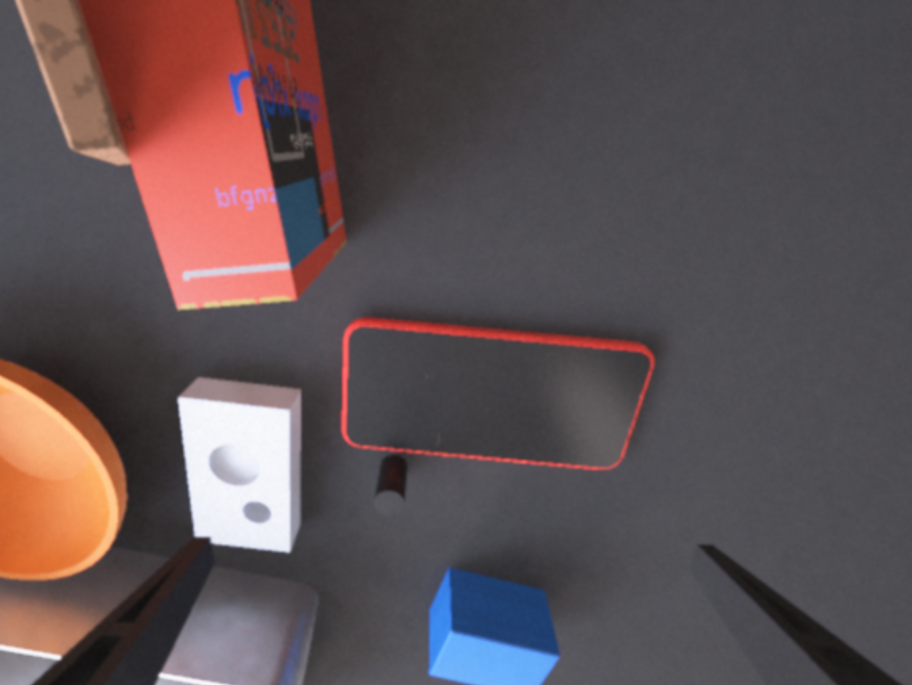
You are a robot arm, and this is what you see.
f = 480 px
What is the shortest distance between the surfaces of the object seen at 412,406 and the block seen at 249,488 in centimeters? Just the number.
2.3
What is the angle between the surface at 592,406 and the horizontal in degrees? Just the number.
0
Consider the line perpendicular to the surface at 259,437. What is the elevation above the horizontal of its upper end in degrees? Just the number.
90
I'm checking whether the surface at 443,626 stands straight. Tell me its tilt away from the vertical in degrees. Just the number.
1
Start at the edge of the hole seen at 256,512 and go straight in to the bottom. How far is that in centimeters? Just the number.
1.1
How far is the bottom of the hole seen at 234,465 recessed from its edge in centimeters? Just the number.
0.7
